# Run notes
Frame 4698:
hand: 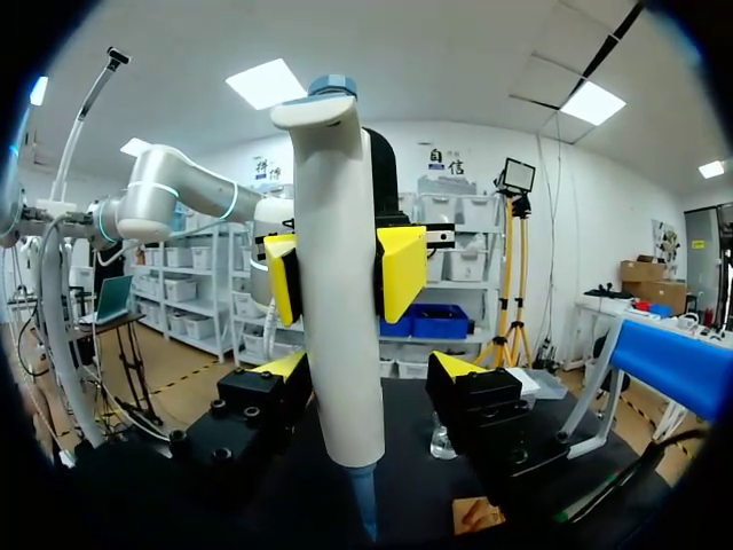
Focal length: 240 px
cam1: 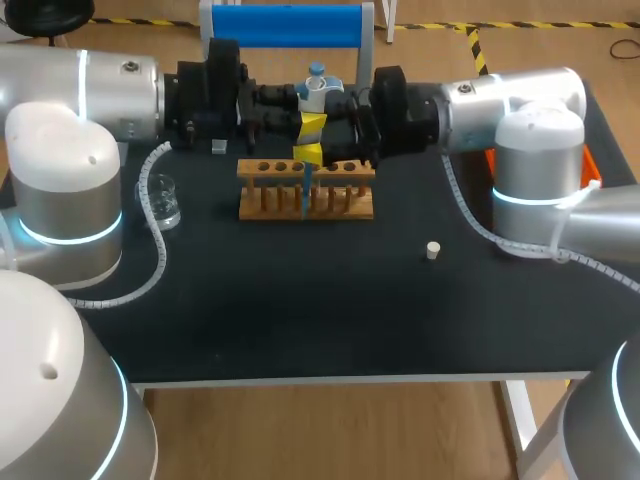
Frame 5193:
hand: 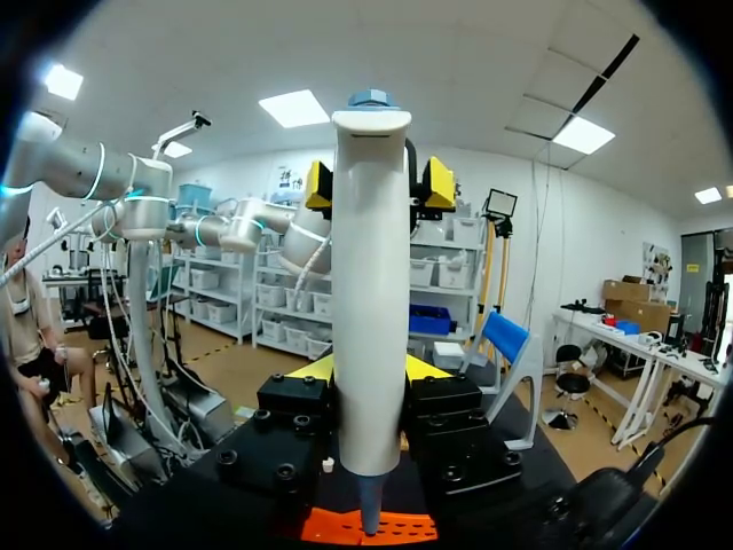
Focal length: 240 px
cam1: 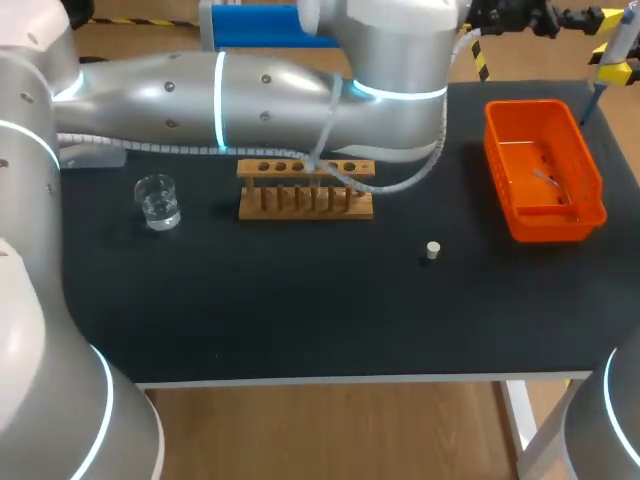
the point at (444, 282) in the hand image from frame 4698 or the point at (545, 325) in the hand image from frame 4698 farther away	The point at (545, 325) in the hand image from frame 4698.
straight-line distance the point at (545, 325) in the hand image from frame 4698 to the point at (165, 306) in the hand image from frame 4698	4.76 metres.
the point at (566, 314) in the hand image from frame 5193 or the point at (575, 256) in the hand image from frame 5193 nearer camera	The point at (566, 314) in the hand image from frame 5193.
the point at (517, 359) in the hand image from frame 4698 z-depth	2.03 metres.
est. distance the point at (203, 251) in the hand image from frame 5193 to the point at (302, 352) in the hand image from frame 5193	1.97 metres.
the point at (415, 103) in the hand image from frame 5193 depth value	1.88 metres.
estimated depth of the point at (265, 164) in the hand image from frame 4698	2.53 metres.
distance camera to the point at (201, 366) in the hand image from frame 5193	1.76 metres.
